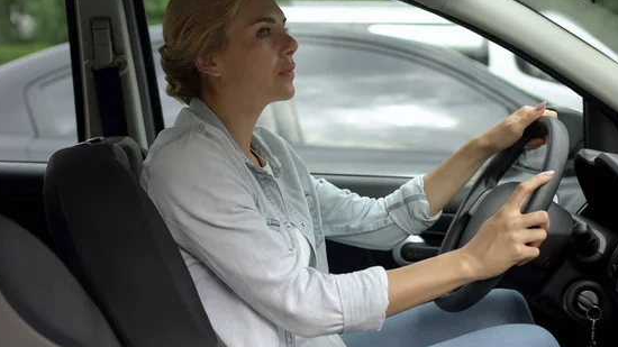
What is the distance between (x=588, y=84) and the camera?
6.13 ft

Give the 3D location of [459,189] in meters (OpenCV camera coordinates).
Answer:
(0.36, 0.04, 2.02)

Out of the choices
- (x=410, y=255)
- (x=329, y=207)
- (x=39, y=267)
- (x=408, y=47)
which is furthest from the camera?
(x=408, y=47)

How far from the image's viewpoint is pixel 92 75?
2489 mm

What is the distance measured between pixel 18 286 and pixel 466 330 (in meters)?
1.02

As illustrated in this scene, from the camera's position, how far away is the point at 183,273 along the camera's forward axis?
148cm

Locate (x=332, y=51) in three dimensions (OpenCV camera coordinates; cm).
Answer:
(9, -47, 323)

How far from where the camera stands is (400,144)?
3071mm

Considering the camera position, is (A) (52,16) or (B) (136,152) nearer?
(B) (136,152)

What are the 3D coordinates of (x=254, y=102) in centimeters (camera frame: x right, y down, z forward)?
(-11, -15, 172)

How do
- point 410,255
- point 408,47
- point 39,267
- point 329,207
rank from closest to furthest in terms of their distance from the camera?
point 39,267, point 329,207, point 410,255, point 408,47

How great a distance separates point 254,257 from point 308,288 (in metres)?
0.11

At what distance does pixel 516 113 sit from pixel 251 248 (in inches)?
29.1

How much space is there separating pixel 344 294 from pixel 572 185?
33.4 inches

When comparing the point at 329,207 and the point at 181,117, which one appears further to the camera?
the point at 329,207

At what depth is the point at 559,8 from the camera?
1.95 metres

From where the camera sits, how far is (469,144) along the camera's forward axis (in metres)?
1.97

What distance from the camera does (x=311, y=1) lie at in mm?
2741

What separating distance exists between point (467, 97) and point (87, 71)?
138cm

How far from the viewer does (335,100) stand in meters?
3.27

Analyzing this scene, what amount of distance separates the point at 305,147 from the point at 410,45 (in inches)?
21.7

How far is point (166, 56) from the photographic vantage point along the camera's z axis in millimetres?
1762

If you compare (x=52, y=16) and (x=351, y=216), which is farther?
(x=52, y=16)
